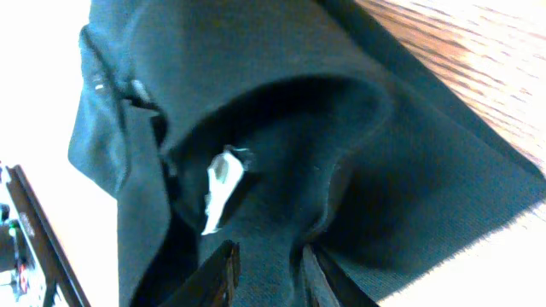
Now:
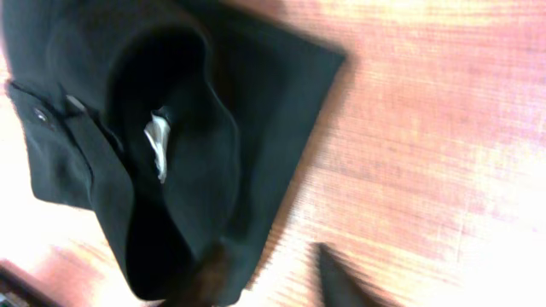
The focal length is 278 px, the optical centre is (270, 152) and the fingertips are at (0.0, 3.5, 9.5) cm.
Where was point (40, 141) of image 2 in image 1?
[92, 106]
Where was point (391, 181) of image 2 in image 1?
out of view
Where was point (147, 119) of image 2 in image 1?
[216, 151]
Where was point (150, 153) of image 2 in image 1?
[204, 186]
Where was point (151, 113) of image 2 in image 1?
[224, 147]
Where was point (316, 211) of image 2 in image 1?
out of view
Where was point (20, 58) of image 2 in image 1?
[102, 7]
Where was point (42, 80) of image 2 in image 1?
[115, 47]
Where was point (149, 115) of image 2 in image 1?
[221, 147]
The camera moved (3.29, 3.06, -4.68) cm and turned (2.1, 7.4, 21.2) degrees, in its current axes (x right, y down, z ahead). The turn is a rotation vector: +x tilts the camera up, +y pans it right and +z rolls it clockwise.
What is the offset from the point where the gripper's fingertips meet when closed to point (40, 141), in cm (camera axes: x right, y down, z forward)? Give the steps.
Same point in image 1: (92, 106)
Lens distortion: small
Without the rotation = (92, 106) rotated by (-2.1, -7.4, -21.2) degrees = (34, 193)
Parallax in y = 193 - 141 = 52 px
Pixels from centre = 193 - 152 = 41 px
Depth = (focal length * move down - pixels from centre * move ahead) / parallax = (278 * 3.06 - 41 * (-4.68)) / 52 = (850.68 - (-191.88)) / 52 = 1042.56 / 52 = 20.0 cm
Right of the camera ~ -16.8 cm
Down from the camera ~ -0.8 cm
From the fingertips = (right, down, depth) - fingertips = (-16.8, -0.8, 20.0) - (0.0, 3.5, 9.5) = (-16.8, -4.3, 10.5) cm
Would closing now pinch that exact spot? no
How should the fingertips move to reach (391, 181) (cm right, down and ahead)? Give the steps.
Same point in image 1: out of view, so can't triangulate
Depth ~ 15.0 cm
Right of the camera = (x - centre x) * depth / focal length = (391 - 270) * 15.0 / 278 = 6.5 cm
Down from the camera = (y - centre y) * depth / focal length = (181 - 152) * 15.0 / 278 = 1.6 cm
From the fingertips = (right, down, depth) - fingertips = (6.5, 1.6, 15.0) - (0.0, 3.5, 9.5) = (6.5, -1.9, 5.5) cm
Would closing now pinch that exact spot? no
